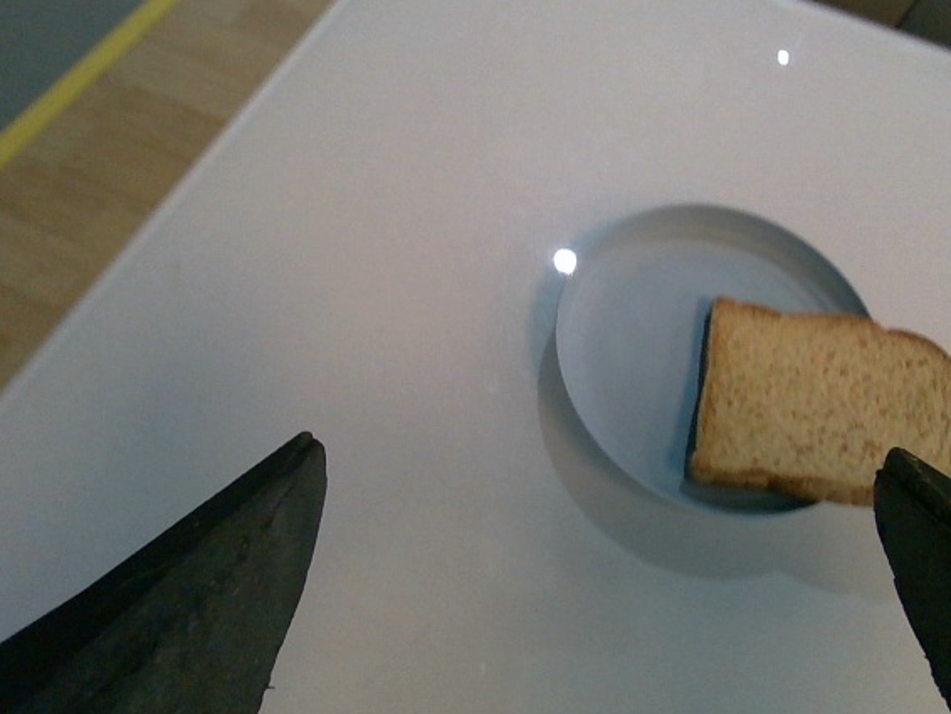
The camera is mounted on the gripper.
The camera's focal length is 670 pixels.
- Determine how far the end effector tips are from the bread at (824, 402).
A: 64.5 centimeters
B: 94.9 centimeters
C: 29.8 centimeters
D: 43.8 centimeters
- C
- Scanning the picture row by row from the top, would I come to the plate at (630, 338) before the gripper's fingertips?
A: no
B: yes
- B
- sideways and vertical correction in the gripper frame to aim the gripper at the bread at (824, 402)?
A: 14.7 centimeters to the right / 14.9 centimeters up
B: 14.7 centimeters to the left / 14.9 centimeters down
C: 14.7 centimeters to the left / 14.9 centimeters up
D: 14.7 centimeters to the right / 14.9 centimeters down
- D
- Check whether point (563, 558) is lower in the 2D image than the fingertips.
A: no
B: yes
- B
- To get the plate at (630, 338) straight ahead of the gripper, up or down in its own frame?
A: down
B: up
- A
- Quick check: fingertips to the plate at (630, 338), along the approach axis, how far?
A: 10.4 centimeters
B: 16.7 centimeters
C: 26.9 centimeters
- C
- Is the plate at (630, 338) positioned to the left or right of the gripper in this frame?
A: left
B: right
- B
